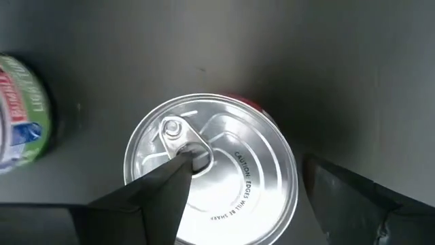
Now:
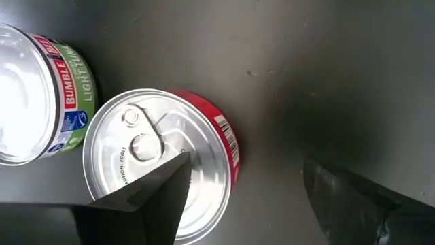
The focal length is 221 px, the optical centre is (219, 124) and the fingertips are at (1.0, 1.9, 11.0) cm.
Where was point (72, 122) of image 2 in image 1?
[22, 134]
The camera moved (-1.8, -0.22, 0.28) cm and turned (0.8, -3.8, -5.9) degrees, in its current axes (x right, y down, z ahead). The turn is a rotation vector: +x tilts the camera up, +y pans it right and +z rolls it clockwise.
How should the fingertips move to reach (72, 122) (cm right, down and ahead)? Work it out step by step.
In image 1: (22, 134)
Lens distortion: small
Corrected for the turn = (22, 134) rotated by (-0.8, 3.8, 5.9) degrees = (47, 118)
Disparity in x = 47 − 72 = -25 px
Pixels from centre = 47 − 219 = -172 px
Depth = (focal length × move right − pixels from centre × move ahead) ÷ disparity = (221 × (-1.8) − (-172) × 0.28) ÷ (-25) = (-397.8 − (-48.16)) ÷ (-25) = -349.64 ÷ (-25) = 14.0 cm
Right of the camera = (x − centre x) × depth ÷ focal length = (72 − 219) × 14.0 ÷ 221 = -9.3 cm
Down from the camera = (y − centre y) × depth ÷ focal length = (122 − 124) × 14.0 ÷ 221 = -0.1 cm
From the fingertips = (right, down, depth) − fingertips = (-9.3, -0.1, 14.0) − (1.0, 1.9, 11.0) = (-10.3, -2.0, 3.0) cm
If I closed now, would that point be between the fingertips? no
